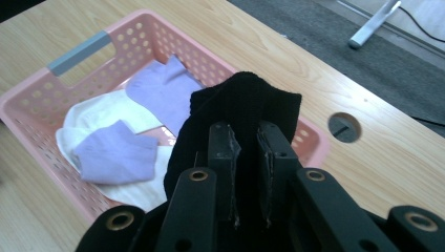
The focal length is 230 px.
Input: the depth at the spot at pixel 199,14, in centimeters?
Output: Approximately 42.2 cm.
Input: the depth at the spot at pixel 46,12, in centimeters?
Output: Approximately 41.0 cm.
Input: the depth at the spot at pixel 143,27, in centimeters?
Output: Approximately 31.7 cm.
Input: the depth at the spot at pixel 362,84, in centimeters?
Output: Approximately 112.8 cm.
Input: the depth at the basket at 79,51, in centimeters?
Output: Approximately 27.2 cm.
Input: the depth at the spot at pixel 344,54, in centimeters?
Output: Approximately 120.6 cm.
